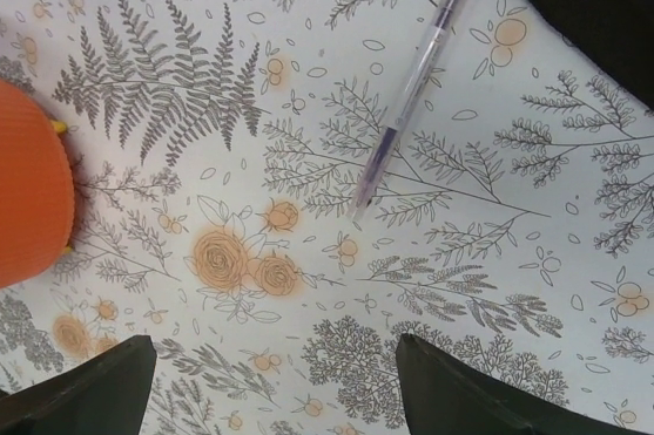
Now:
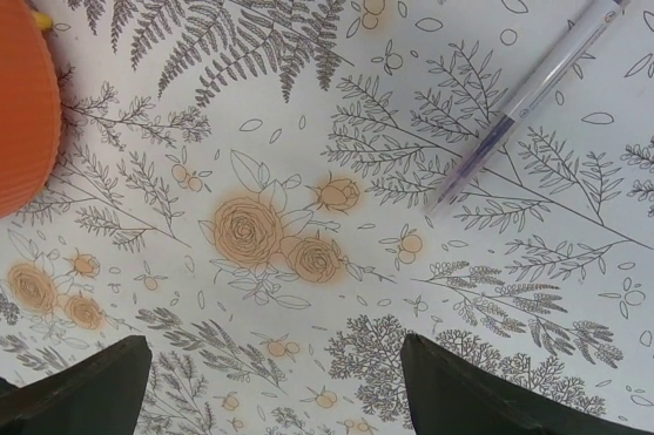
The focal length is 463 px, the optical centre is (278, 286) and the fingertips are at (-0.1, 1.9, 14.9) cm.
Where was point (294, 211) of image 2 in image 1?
[252, 236]
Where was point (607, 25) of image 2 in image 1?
[441, 44]
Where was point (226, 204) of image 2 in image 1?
[201, 240]
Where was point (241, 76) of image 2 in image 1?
[194, 138]
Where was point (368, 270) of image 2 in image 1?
[319, 277]
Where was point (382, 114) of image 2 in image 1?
[299, 145]
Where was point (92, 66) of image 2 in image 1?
[95, 152]
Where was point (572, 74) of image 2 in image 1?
[432, 85]
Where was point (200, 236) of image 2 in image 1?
[186, 270]
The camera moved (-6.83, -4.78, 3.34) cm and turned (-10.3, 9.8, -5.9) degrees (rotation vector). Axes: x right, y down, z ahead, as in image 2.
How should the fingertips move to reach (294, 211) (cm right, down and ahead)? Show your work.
Same point in image 1: (252, 236)
Lens distortion: small
With the camera's turn undone = (252, 236) rotated by (10.3, -9.8, 5.9) degrees = (179, 140)
Shift in x = 179 - 294 = -115 px
Pixels from centre = 179 - 278 = -99 px
Depth = (focal length · move right - pixels from centre · move ahead) / shift = (463 · (-6.83) - (-99) · 3.34) / (-115) = (-3162.29 - (-330.66)) / (-115) = -2831.63 / (-115) = 24.6 cm
Right of the camera = (x - centre x) · depth / focal length = (294 - 278) · 24.6 / 463 = 0.9 cm
Down from the camera = (y - centre y) · depth / focal length = (211 - 286) · 24.6 / 463 = -4.0 cm
From the fingertips = (right, down, depth) - fingertips = (0.9, -4.0, 24.6) - (-0.1, 1.9, 14.9) = (1.0, -5.9, 9.7) cm
Would closing now pinch that exact spot? no
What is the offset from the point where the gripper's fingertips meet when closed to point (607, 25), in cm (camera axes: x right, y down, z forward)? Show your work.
Same point in image 1: (441, 44)
Lens distortion: small
With the camera's turn undone = (441, 44) rotated by (10.3, -9.8, 5.9) degrees = (399, -41)
Shift in x = 399 - 607 = -208 px
Pixels from centre = 399 - 278 = 121 px
Depth = (focal length · move right - pixels from centre · move ahead) / shift = (463 · (-6.83) - 121 · 3.34) / (-208) = (-3162.29 - 404.14) / (-208) = -3566.43 / (-208) = 17.1 cm
Right of the camera ≈ 12.3 cm
Down from the camera ≈ -9.8 cm
From the fingertips = (right, down, depth) - fingertips = (12.3, -9.8, 17.1) - (-0.1, 1.9, 14.9) = (12.4, -11.7, 2.2) cm
Would closing now pinch that exact spot? no
